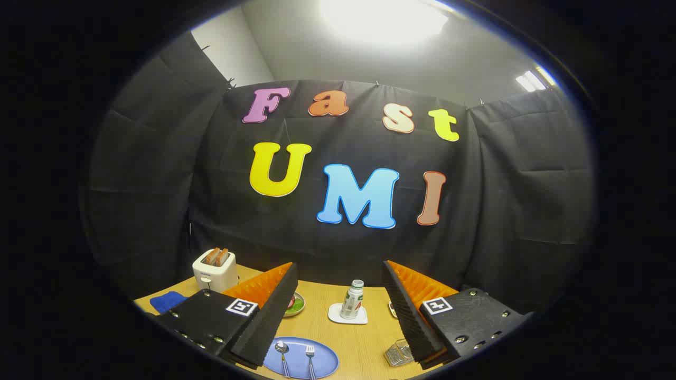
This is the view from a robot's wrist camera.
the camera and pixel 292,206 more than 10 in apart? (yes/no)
yes
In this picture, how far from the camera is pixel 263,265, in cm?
approximately 72 cm
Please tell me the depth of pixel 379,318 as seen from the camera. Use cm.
approximately 46 cm
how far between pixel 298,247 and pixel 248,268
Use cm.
approximately 31 cm
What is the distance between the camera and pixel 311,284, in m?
approximately 0.69 m
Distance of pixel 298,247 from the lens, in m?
approximately 0.72 m
